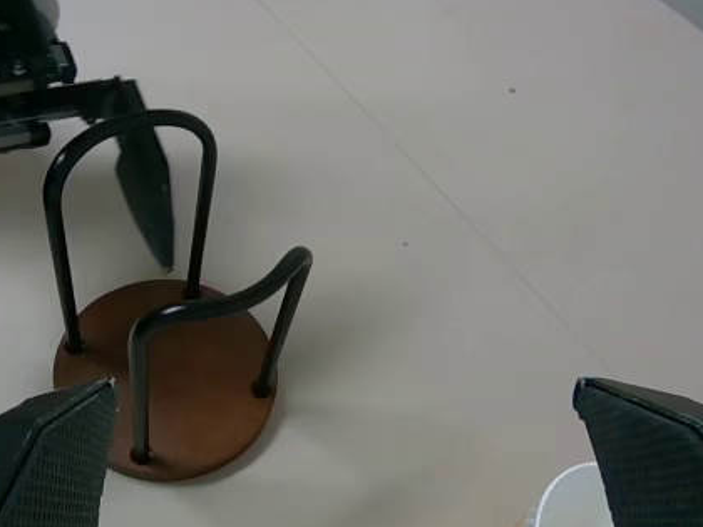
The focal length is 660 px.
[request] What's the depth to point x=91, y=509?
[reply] about 8.5 cm
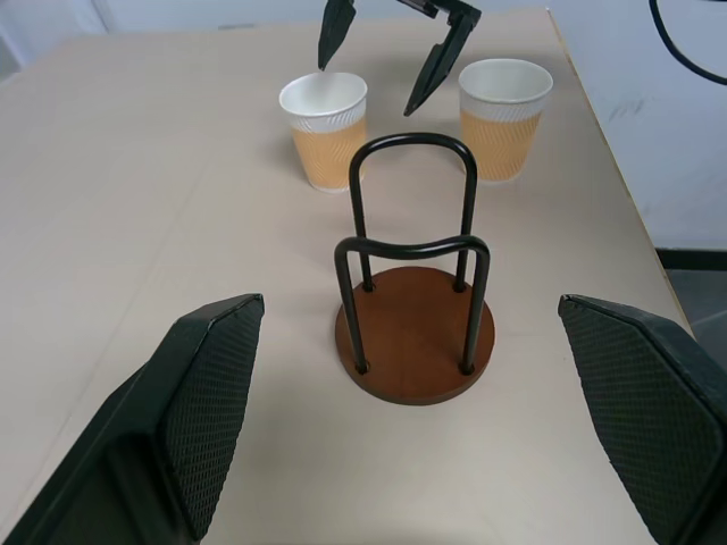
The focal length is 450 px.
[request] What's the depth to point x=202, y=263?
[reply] about 36.9 cm
